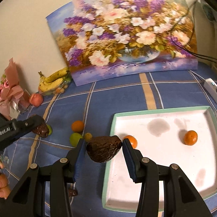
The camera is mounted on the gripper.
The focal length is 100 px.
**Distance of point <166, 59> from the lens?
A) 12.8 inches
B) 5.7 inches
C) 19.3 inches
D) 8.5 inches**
A)

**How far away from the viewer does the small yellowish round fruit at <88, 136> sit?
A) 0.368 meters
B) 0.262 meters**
B)

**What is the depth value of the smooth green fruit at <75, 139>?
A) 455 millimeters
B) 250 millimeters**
B)

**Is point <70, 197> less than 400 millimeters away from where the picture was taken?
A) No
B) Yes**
B)

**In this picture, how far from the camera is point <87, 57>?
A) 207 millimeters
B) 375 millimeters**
B)

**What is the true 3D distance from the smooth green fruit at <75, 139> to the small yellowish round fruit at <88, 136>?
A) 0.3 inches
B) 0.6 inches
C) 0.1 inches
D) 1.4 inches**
D)

